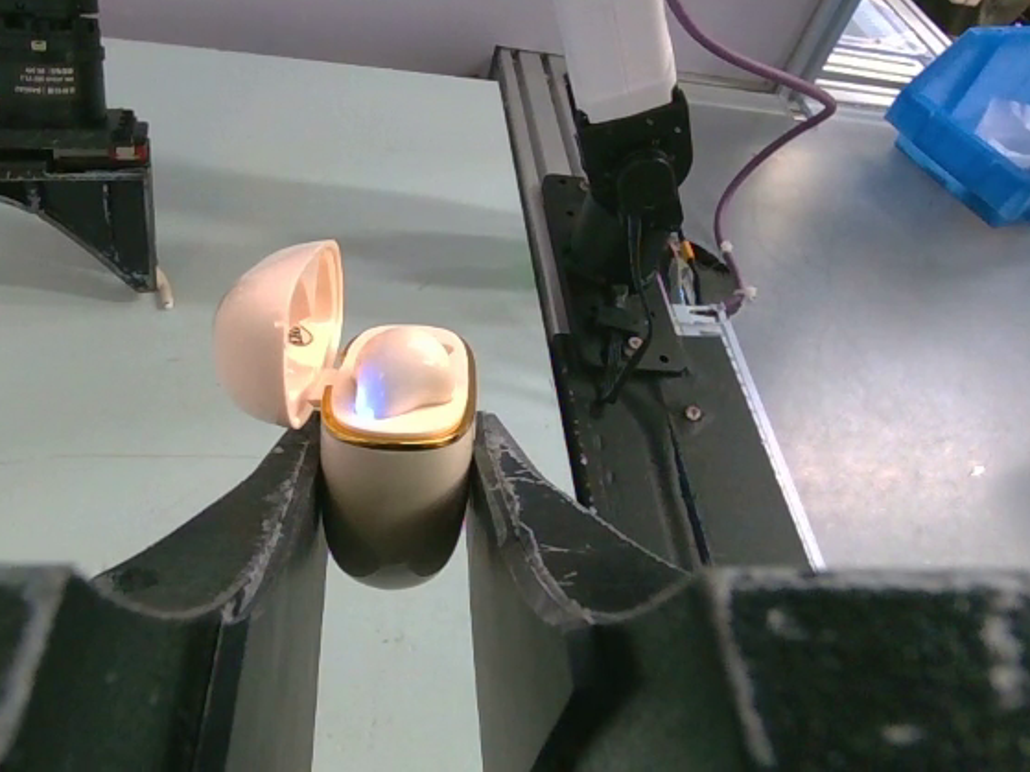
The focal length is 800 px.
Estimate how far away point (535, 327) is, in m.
0.53
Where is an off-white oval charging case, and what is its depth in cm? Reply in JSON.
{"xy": [393, 459], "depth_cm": 10.8}
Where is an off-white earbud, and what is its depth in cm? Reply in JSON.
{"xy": [404, 374], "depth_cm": 11.4}
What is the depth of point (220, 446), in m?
0.43
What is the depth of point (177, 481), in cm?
41.2
